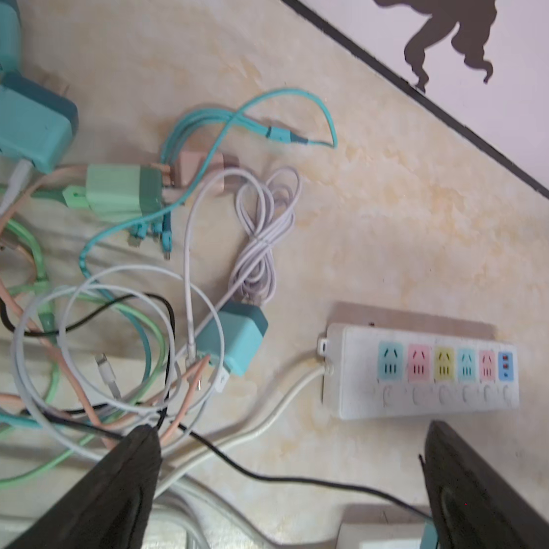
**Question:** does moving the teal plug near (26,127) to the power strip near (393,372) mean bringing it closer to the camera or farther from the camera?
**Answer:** farther

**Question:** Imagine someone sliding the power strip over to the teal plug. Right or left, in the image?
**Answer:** left

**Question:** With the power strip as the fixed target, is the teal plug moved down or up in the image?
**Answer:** down

